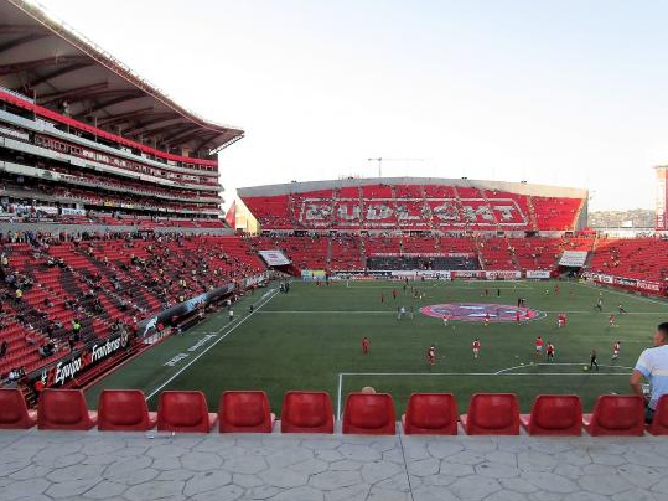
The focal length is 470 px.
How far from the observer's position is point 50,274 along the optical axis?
99.4 ft

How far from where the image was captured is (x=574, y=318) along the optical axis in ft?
125

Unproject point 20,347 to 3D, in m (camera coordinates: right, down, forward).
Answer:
(-14.28, 4.44, 21.84)

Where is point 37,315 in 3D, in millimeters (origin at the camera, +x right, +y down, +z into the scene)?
(-15577, 3427, 25187)

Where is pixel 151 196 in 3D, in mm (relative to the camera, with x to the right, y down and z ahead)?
(-28303, -8387, 73849)

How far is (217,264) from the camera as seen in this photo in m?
57.2

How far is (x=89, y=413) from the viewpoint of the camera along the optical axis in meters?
8.21

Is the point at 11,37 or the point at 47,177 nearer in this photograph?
the point at 11,37

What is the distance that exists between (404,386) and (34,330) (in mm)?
18316

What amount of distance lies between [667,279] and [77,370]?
5922 centimetres

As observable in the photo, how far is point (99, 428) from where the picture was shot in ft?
25.4

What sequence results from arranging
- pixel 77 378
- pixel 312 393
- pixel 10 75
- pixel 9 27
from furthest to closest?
pixel 10 75 → pixel 9 27 → pixel 77 378 → pixel 312 393

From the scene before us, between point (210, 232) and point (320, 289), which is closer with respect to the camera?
point (320, 289)

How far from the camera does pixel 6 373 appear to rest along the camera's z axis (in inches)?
757

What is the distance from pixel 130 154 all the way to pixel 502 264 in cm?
5867

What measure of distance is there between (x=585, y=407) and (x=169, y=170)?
74849 mm

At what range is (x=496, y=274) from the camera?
71158 millimetres

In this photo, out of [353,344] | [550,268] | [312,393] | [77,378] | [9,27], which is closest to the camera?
[312,393]

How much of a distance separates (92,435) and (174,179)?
7828 cm

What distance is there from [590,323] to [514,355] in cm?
1362

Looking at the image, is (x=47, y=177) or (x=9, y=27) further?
(x=47, y=177)

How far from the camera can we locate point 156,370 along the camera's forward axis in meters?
24.4

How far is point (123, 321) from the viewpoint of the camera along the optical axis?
98.1ft
